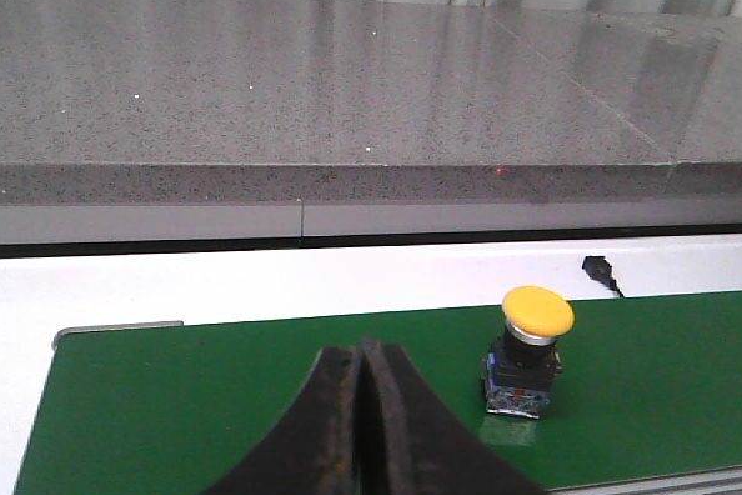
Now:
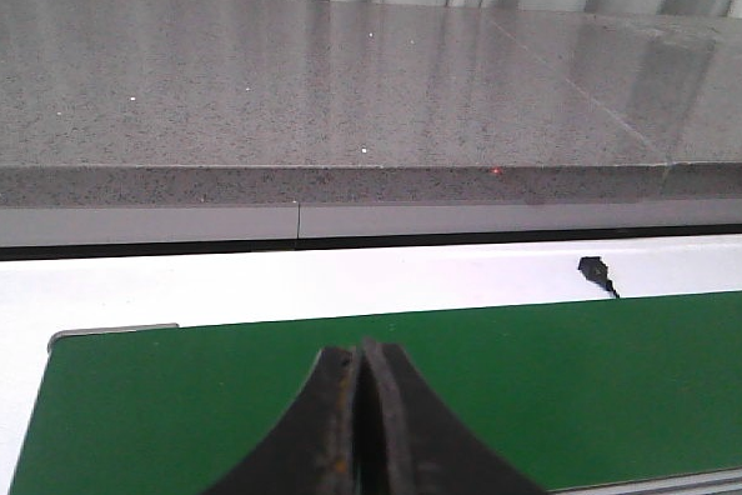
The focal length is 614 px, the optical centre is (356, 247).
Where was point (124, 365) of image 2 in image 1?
[129, 363]
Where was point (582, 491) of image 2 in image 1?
[582, 491]
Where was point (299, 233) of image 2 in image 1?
[302, 231]
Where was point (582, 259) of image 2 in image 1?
[586, 258]
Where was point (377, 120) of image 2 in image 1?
[381, 119]
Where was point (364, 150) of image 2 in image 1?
[367, 149]
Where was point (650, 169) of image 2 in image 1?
[654, 168]
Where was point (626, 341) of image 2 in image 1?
[630, 341]
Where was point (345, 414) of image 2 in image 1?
on the gripper
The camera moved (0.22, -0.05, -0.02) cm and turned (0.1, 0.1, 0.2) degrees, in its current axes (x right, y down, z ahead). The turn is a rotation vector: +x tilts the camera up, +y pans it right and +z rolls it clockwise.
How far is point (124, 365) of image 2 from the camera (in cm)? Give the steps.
In image 1: (129, 363)
Lens distortion: small
Without the rotation = (129, 363) rotated by (-0.1, -0.1, -0.2) degrees = (128, 365)
Disparity in x = 128 - 124 = 4 px, too small to triangulate
Estimated depth ≈ 38.2 cm
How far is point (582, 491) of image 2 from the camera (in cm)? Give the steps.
In image 1: (582, 491)
Lens distortion: small
Without the rotation = (582, 491) rotated by (-0.1, -0.1, -0.2) degrees = (582, 491)
Disparity in x = 582 - 582 = 0 px, too small to triangulate
Estimated depth ≈ 33.5 cm
